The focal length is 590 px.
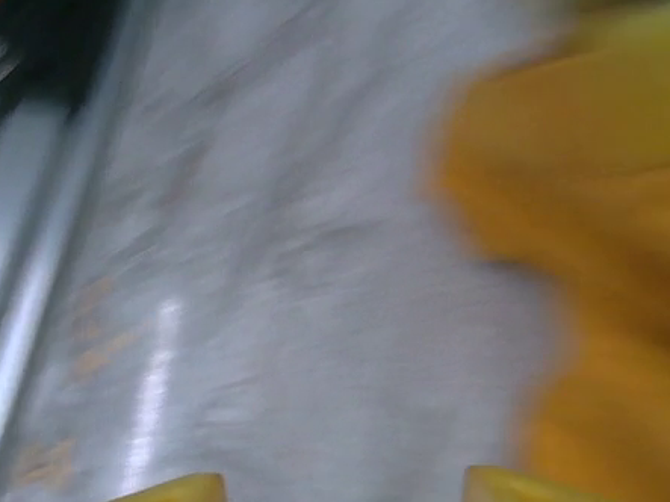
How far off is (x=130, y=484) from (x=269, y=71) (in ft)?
0.538

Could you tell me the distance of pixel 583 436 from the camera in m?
0.159

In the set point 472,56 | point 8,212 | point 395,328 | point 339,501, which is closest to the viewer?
point 339,501

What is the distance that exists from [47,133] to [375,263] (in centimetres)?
14.0

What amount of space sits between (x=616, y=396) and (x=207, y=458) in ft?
0.394

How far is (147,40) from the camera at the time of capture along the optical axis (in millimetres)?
255

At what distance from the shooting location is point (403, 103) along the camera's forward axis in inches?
9.32

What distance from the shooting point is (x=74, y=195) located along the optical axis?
0.222 m

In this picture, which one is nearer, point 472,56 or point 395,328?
point 395,328

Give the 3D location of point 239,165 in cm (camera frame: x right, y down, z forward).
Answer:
(-3.6, -3.2, 22.6)

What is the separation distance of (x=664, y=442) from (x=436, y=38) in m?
0.178

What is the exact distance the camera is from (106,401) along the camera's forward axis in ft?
0.618

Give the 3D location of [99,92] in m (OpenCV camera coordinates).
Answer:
(-0.096, -0.064, 0.244)

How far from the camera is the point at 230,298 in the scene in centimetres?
20.3

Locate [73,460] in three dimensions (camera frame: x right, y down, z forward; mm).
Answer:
(-81, 65, 180)

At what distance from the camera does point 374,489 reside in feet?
0.572

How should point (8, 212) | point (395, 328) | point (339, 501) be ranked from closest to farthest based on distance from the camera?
1. point (339, 501)
2. point (395, 328)
3. point (8, 212)

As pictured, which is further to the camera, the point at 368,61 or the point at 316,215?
the point at 368,61

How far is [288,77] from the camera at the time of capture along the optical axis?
24.4 cm

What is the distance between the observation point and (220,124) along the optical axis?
234 mm

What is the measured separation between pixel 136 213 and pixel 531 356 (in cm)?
14.8

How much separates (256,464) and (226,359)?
35 millimetres

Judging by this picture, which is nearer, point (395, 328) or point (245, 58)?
point (395, 328)
